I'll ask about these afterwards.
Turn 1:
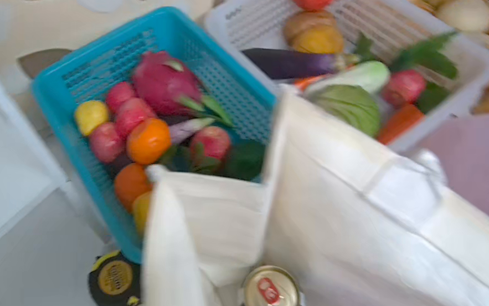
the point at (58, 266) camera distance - 47.5 centimetres
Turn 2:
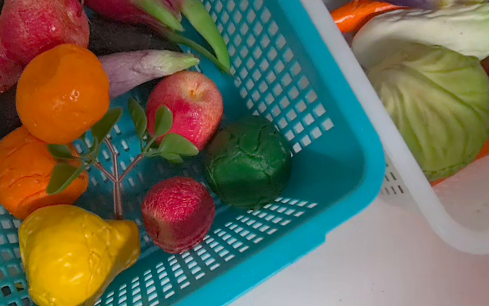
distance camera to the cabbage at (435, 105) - 27.6 centimetres
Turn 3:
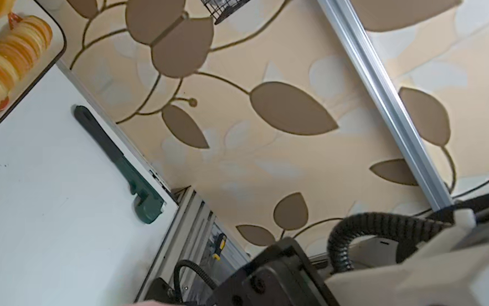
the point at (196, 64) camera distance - 63.1 centimetres
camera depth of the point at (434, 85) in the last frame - 57.5 centimetres
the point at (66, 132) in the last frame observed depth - 56.5 centimetres
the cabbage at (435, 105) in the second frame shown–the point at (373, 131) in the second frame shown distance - 6.2 centimetres
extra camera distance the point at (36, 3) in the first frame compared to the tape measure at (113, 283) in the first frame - 6.7 centimetres
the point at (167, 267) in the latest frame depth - 63.2 centimetres
